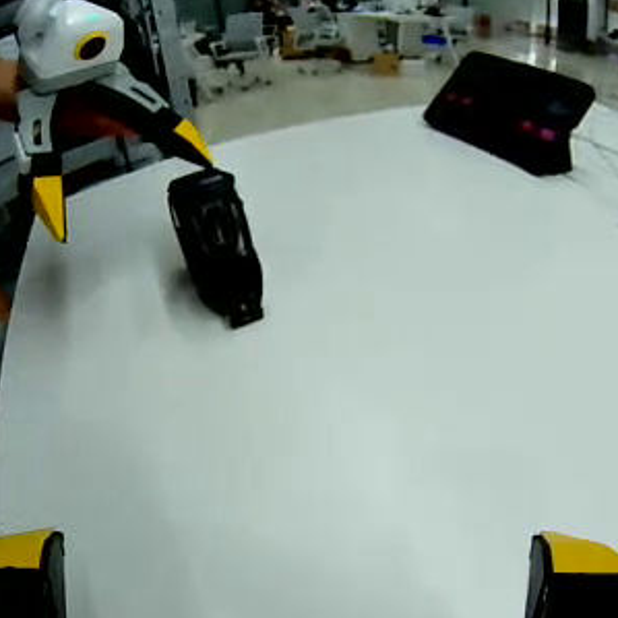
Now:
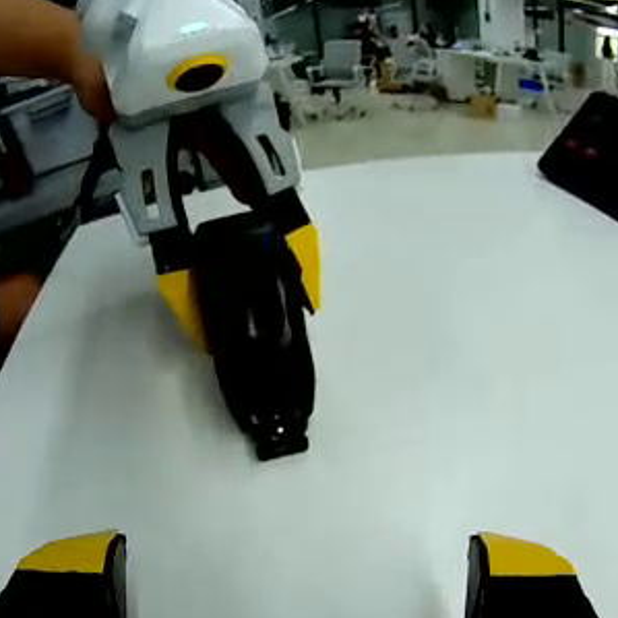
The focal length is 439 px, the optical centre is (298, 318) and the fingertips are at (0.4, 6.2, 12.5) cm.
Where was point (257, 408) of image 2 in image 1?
[230, 300]
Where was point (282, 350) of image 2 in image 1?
[241, 259]
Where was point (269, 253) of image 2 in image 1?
[222, 192]
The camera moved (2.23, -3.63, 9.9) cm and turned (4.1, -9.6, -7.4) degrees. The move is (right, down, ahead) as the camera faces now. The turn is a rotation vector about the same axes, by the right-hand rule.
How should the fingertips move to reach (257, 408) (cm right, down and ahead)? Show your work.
In image 1: (230, 300)
Lens distortion: small
Corrected for the turn = (230, 300) rotated by (-4.1, 9.6, 7.4) degrees = (305, 328)
Shift in y = 328 − 408 = -80 px
Pixels from centre = 328 − 318 = 10 px
Depth = (focal length × move down − pixels from centre × move ahead) ÷ shift = (439 × (-3.63) − 10 × 9.9) ÷ (-80) = (-1593.57 − 99) ÷ (-80) = -1692.57 ÷ (-80) = 21.2 cm
Right of the camera = (x − centre x) × depth ÷ focal length = (257 − 298) × 21.2 ÷ 439 = -2.0 cm
Down from the camera = (y − centre y) × depth ÷ focal length = (408 − 318) × 21.2 ÷ 439 = 4.3 cm
Offset = (right, down, depth) − fingertips = (-2.0, 4.3, 21.2) − (0.4, 6.2, 12.5) = (-2.4, -1.9, 8.7) cm
Would closing now pinch that exact spot? no
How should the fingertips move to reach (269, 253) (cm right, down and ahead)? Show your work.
In image 1: (222, 192)
Lens distortion: too large to triangulate
Depth by eye ≈ 19.8 cm
Right of the camera = (x − centre x) × depth ÷ focal length = (269 − 298) × 19.8 ÷ 439 = -1.3 cm
Down from the camera = (y − centre y) × depth ÷ focal length = (253 − 318) × 19.8 ÷ 439 = -2.9 cm
Offset = (right, down, depth) − fingertips = (-1.3, -2.9, 19.8) − (0.4, 6.2, 12.5) = (-1.7, -9.1, 7.3) cm
Would closing now pinch that exact spot? no
